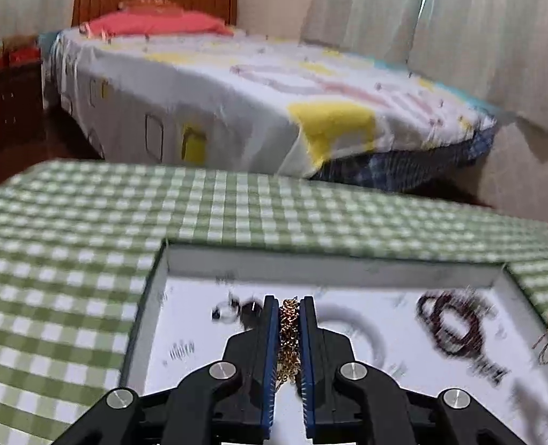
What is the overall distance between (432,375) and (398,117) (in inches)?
24.10

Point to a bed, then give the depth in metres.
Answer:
(263, 93), 0.517 metres

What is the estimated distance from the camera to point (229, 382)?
0.238 ft

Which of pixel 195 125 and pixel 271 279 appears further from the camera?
pixel 195 125

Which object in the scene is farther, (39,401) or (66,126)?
(66,126)

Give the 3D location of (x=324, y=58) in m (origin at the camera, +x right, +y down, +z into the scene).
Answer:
(0.219, -0.740, 1.349)

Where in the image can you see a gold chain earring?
[288, 346]

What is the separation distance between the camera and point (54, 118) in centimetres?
178.3

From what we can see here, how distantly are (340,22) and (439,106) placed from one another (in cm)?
100.6

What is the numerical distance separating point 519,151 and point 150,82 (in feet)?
5.419

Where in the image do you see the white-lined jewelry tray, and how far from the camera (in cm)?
(333, 254), 26.0 cm

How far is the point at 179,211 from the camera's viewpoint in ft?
1.182

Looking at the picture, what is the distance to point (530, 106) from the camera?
115.5 cm

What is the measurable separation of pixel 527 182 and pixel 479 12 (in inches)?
35.28

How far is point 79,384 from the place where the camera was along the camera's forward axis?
6.39 inches

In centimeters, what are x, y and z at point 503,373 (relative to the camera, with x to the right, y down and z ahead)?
(18.9, 12.6, 20.3)

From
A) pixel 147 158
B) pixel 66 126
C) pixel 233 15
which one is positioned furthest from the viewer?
pixel 233 15

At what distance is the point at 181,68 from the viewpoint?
24.32 inches

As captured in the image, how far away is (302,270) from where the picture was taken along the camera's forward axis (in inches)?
10.26

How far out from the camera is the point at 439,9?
1.289 meters
